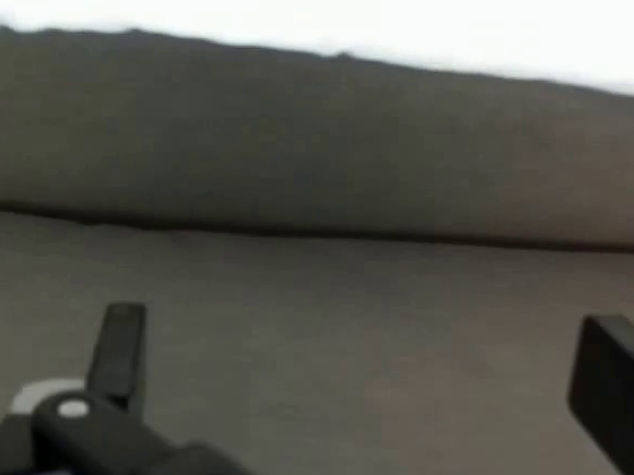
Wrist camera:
Between the spot at column 396, row 156 and the spot at column 415, row 400, the object deeper in the scene is the spot at column 396, row 156.
The spot at column 243, row 253 is at a depth of 12.0 in.
Out of the spot at column 598, row 34 and the spot at column 409, row 166, the one further from the camera is the spot at column 409, row 166.
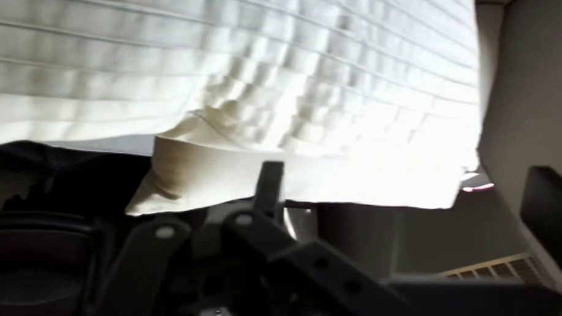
Between the spot at column 503, row 285 and the spot at column 558, row 85, the object deeper in the scene is the spot at column 558, row 85.
The spot at column 158, row 249 is at a depth of 4.1 in.
Out of the spot at column 13, row 274 and the spot at column 145, row 243, the one further from the camera is the spot at column 13, row 274.
